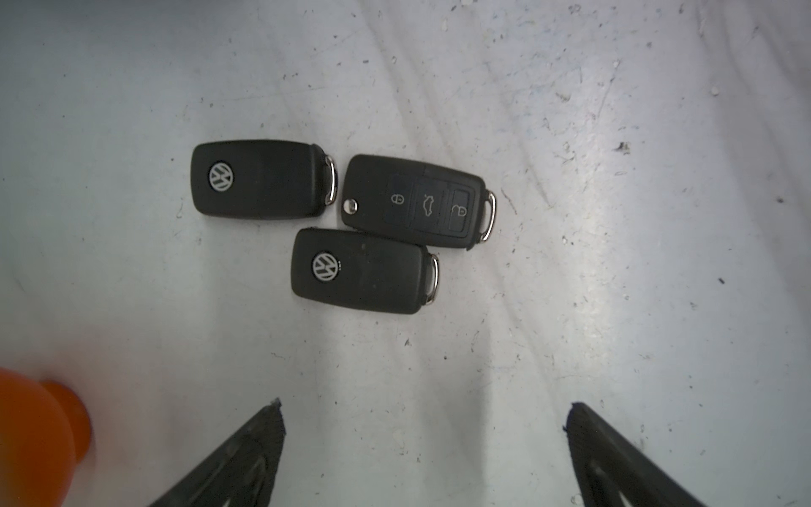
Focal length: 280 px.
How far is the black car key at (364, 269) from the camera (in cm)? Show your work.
Physical size ~ 3.1 cm
Endpoints: (358, 308), (370, 235)
Size in the image = sqrt((370 - 358)**2 + (308 - 235)**2) = 74 px
Distance = focal length * physical size / size in the image = 280 * 3.1 / 74 = 11.7 cm
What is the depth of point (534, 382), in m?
0.137
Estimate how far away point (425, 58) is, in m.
0.131
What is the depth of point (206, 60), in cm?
14.0
